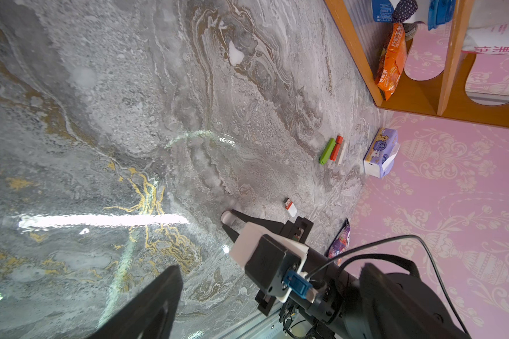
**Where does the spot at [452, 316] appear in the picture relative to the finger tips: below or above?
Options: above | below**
below

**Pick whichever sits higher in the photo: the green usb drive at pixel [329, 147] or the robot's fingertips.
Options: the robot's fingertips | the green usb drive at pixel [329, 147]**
the green usb drive at pixel [329, 147]

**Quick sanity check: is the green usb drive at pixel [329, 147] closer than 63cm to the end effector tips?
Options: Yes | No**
Yes

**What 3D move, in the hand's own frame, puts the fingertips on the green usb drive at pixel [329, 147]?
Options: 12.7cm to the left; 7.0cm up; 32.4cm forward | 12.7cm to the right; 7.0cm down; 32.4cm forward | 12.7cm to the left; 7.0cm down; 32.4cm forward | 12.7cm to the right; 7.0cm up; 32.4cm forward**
12.7cm to the right; 7.0cm down; 32.4cm forward

